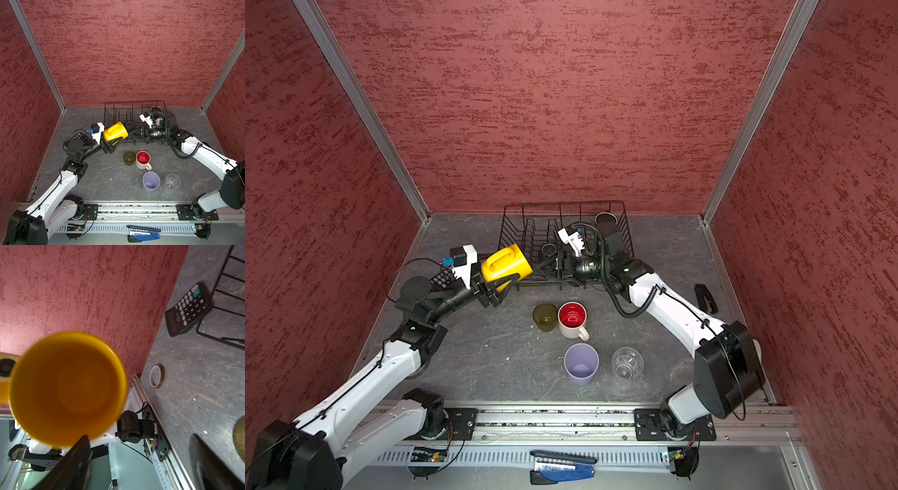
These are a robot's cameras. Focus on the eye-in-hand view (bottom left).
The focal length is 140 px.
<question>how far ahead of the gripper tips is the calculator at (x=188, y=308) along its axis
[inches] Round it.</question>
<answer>16</answer>
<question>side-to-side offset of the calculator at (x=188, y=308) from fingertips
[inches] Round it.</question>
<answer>7 right</answer>
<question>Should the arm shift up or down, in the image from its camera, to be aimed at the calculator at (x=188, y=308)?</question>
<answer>up</answer>
